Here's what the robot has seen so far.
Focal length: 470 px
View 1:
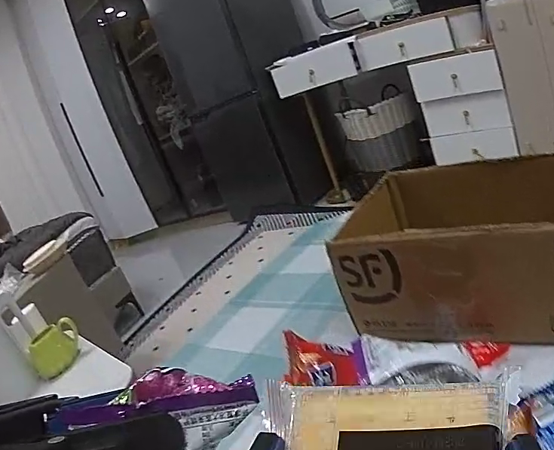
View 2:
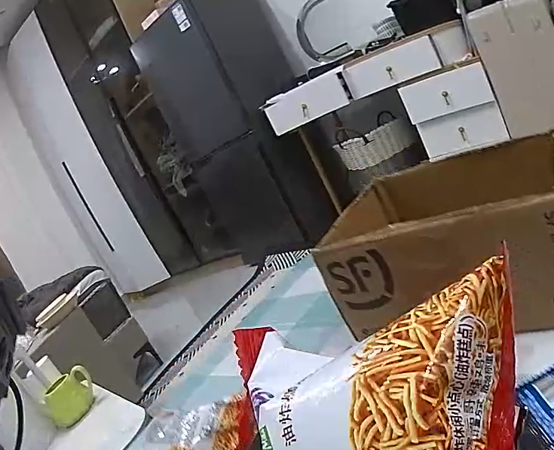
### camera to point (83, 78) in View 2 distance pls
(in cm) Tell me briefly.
About 313 cm.

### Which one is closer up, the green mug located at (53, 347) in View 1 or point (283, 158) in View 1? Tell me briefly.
The green mug located at (53, 347) in View 1 is in front.

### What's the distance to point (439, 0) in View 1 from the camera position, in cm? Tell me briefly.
That's 170 cm.

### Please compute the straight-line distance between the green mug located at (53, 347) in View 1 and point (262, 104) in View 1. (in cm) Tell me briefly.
Straight line: 170 cm.

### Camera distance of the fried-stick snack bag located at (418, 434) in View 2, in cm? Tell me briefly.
Looks like 8 cm.

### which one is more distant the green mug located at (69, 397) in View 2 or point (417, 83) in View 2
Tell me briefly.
That would be point (417, 83) in View 2.

